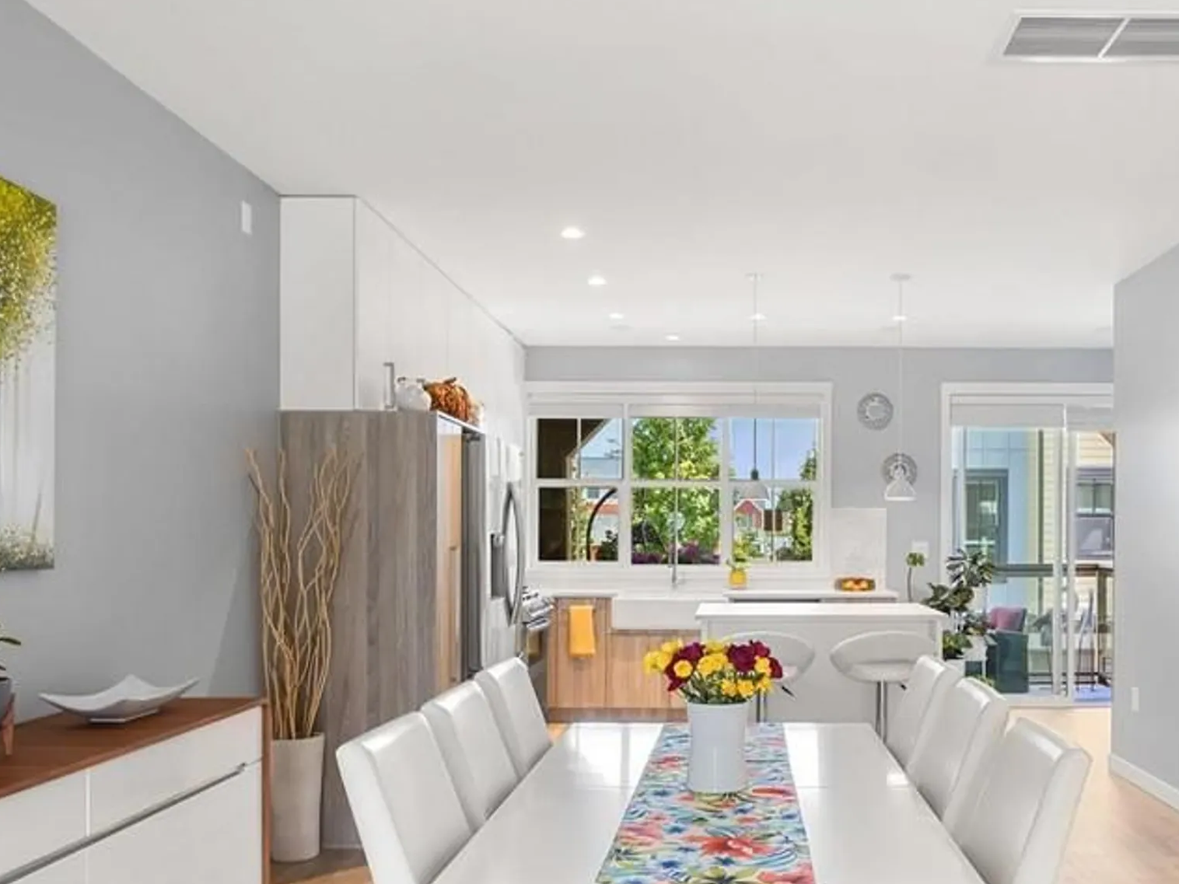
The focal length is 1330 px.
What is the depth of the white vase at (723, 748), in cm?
272.5
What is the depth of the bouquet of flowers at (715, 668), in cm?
274.8
